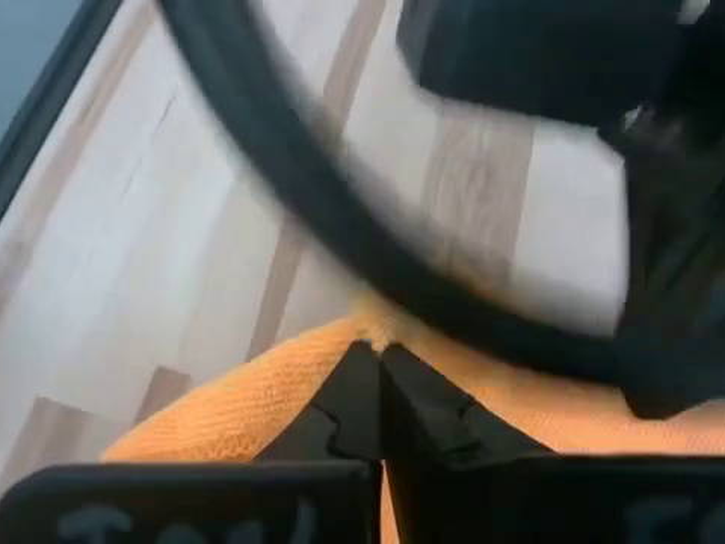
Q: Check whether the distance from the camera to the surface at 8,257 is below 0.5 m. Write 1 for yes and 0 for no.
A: 1
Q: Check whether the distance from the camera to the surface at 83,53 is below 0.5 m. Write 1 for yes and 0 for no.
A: 1
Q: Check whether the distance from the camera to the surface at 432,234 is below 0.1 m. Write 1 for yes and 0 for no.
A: 0
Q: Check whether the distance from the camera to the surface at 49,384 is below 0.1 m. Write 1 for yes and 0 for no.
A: 0
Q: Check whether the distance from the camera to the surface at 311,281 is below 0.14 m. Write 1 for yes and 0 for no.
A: 0
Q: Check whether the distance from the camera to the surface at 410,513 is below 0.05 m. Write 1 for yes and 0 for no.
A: 0
